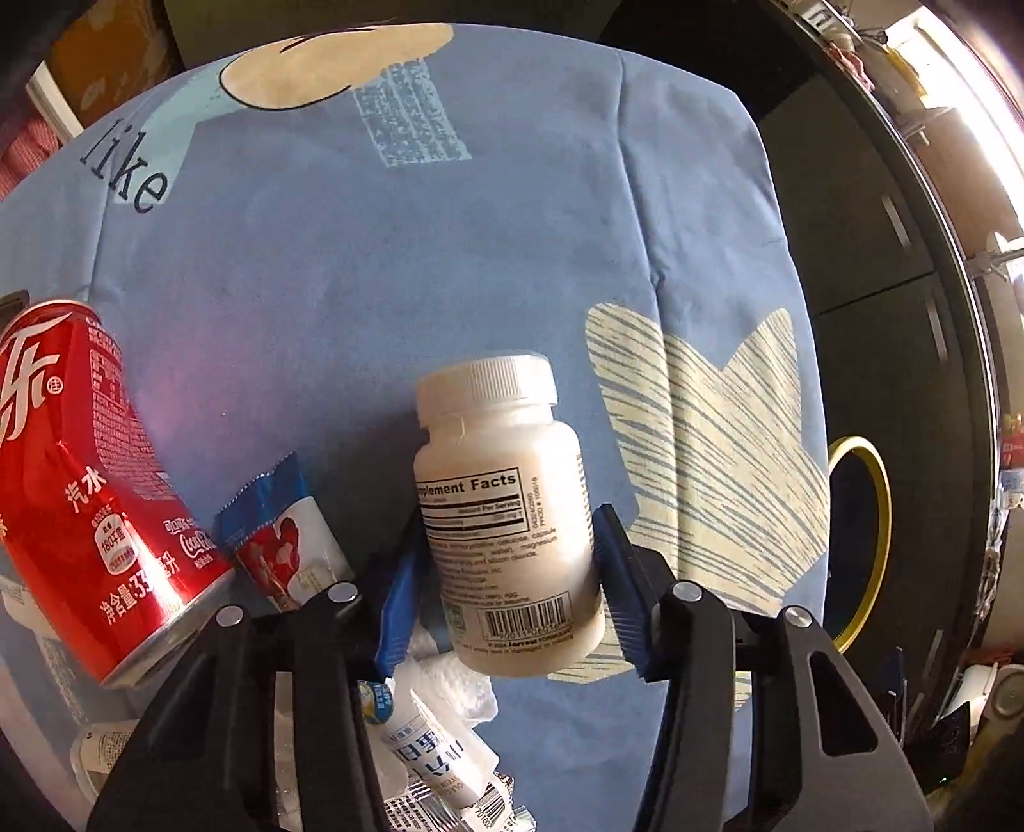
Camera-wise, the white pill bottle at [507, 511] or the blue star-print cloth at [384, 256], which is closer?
The white pill bottle, it seems.

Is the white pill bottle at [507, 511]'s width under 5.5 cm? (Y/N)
Y

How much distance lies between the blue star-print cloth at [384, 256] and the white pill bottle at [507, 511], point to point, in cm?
Estimated: 10.4 cm.

